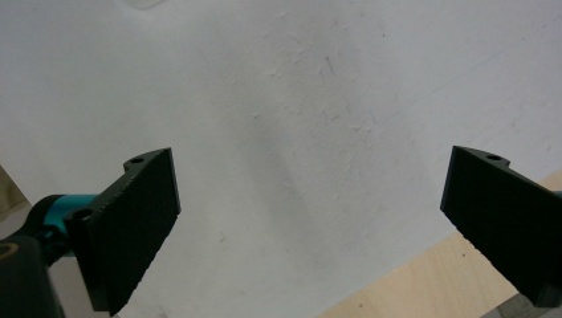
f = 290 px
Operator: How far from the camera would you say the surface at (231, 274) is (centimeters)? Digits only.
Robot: 22.9
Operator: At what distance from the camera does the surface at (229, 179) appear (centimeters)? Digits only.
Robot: 21.9
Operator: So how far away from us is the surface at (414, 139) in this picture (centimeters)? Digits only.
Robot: 23.6
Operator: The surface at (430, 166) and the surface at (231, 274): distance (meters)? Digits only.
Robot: 0.187
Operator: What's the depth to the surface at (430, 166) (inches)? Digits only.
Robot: 9.5
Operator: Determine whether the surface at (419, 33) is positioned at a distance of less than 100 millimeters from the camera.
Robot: No
